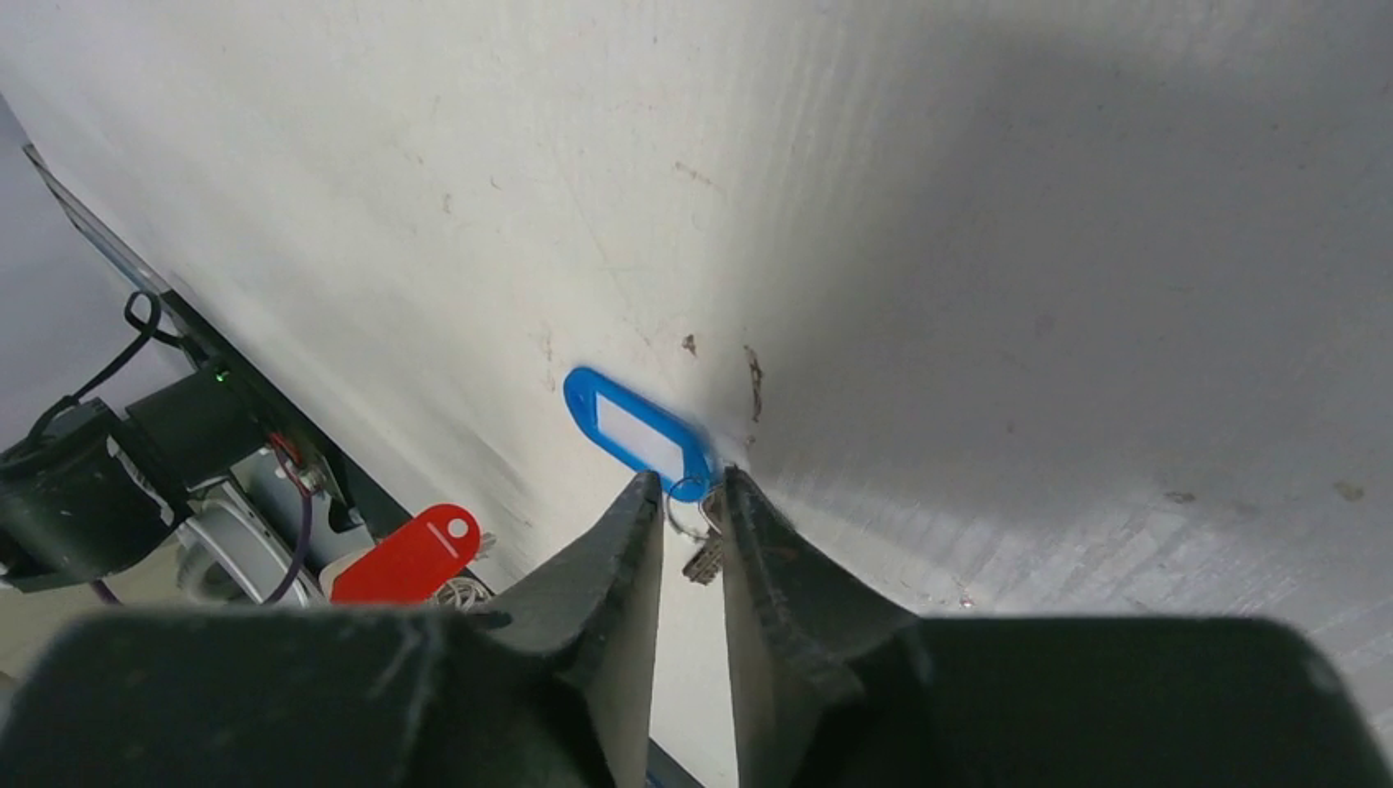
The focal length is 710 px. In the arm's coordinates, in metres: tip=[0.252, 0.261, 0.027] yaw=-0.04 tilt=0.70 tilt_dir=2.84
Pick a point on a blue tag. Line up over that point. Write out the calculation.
Blue tag: pixel (638, 429)
Going straight down, the gripper lands at: (722, 456)
Offset right in the image ≈ -0.023 m
Offset up in the image ≈ -0.003 m
Image right, in the arm's axes = (cos(yaw), sin(yaw)) = (cos(-0.04), sin(-0.04)) = (0.999, -0.040)
Image up, in the arm's axes = (-sin(yaw), cos(yaw)) = (0.040, 0.999)
Move = offset right * image right + offset up * image up = -0.023 * (0.999, -0.040) + (-0.003) * (0.040, 0.999) = (-0.023, -0.002) m
Target = tip + move = (0.252, 0.261) + (-0.023, -0.002) = (0.229, 0.259) m
Distance to move = sqrt((-0.023)^2 + (-0.002)^2) = 0.023 m
Lined up to begin with (within 0.02 m)? 0.023 >= 0.02, so no
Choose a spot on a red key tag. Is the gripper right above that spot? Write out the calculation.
Red key tag: pixel (406, 555)
Going straight down, the gripper lands at: (722, 456)
Offset right in the image ≈ -0.087 m
Offset up in the image ≈ -0.064 m
Image right, in the arm's axes = (cos(yaw), sin(yaw)) = (cos(-0.04), sin(-0.04)) = (0.999, -0.040)
Image up, in the arm's axes = (-sin(yaw), cos(yaw)) = (0.040, 0.999)
Move = offset right * image right + offset up * image up = -0.087 * (0.999, -0.040) + (-0.064) * (0.040, 0.999) = (-0.089, -0.060) m
Target = tip + move = (0.252, 0.261) + (-0.089, -0.060) = (0.163, 0.201) m
Distance to move = sqrt((-0.089)^2 + (-0.060)^2) = 0.107 m
Lined up (within 0.02 m)? 0.107 >= 0.02, so no
